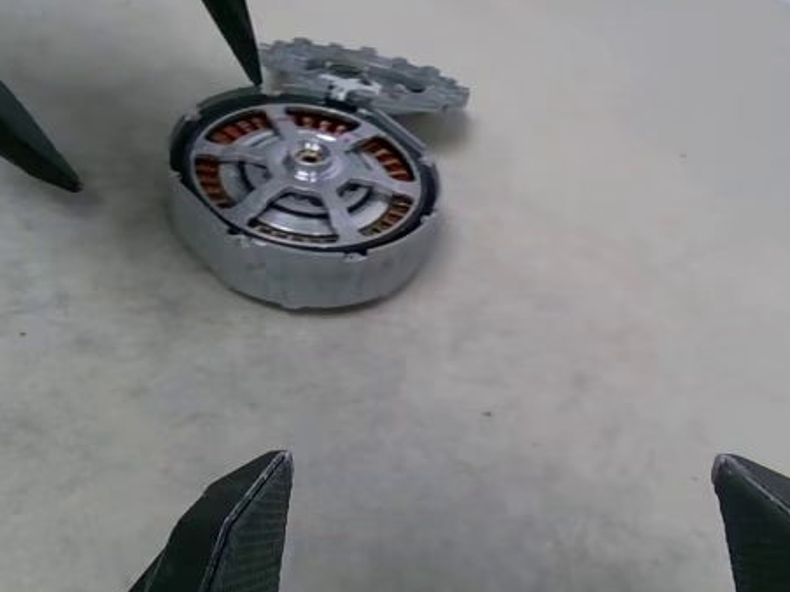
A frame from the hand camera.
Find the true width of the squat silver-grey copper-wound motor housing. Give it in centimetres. 8.9
